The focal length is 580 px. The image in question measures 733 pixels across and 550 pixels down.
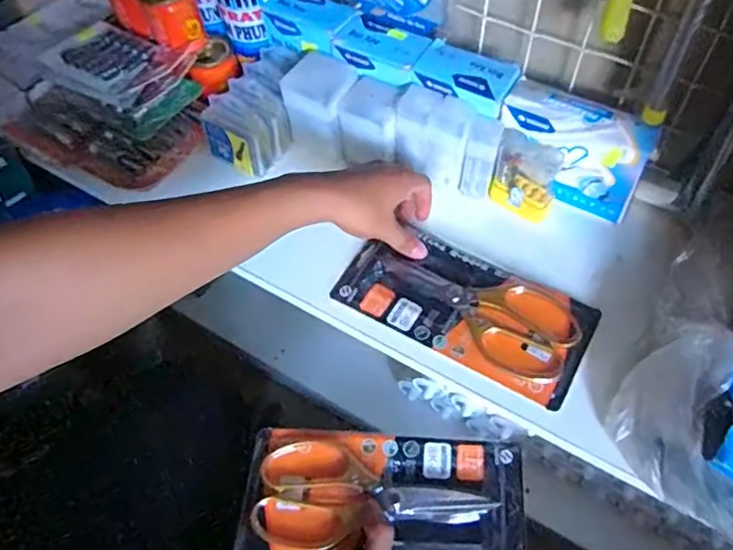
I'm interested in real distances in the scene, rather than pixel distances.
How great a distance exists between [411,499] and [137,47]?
0.54m

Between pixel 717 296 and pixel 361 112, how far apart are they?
372mm

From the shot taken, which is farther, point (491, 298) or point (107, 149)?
point (107, 149)

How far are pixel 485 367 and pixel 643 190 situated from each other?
25.0 centimetres

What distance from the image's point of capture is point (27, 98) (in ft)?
2.23

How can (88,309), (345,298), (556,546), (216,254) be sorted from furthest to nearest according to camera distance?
(556,546) > (345,298) > (216,254) > (88,309)

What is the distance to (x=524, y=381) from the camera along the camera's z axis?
0.49 metres

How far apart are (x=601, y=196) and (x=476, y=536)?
1.102 feet

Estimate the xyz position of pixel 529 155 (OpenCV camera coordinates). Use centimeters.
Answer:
(15.7, -11.4, 53.9)

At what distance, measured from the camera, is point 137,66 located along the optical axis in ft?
2.06

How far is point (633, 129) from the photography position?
1.664 ft

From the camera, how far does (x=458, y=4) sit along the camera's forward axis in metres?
0.58

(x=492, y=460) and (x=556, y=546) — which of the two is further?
(x=556, y=546)

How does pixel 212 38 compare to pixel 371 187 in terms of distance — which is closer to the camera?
pixel 371 187

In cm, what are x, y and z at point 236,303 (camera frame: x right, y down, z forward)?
(-19.3, 4.3, 89.0)

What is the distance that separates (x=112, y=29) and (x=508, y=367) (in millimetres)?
555

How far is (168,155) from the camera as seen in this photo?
2.066 ft

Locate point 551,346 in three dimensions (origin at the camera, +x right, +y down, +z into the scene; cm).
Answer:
(16.4, 6.3, 49.6)

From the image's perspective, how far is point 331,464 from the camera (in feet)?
1.65

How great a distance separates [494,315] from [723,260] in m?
0.21

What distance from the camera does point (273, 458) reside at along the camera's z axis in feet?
1.67

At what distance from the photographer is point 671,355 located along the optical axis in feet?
1.43

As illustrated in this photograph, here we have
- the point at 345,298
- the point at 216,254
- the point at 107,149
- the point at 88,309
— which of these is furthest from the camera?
the point at 107,149
